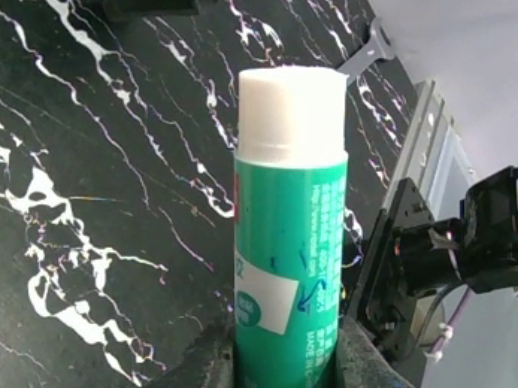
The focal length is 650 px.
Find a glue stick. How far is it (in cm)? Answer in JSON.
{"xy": [285, 241], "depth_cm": 10.7}
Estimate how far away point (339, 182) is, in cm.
10.9
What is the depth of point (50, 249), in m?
0.32
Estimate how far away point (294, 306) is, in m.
0.11
